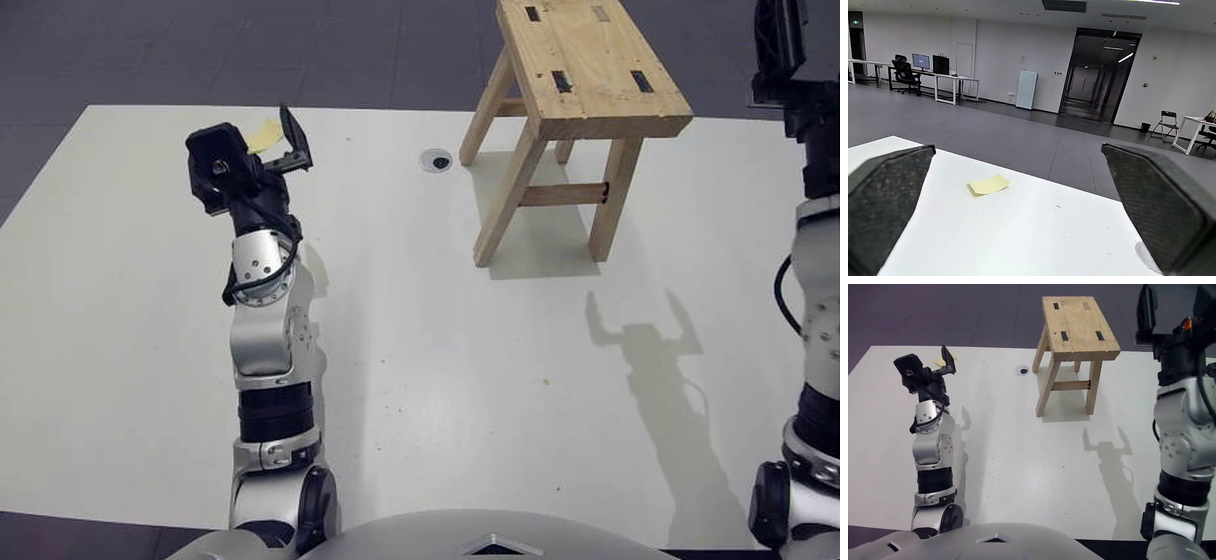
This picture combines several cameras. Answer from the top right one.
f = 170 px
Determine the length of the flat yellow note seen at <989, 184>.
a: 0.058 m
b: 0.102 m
b
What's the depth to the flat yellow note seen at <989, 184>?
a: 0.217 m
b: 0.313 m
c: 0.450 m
c
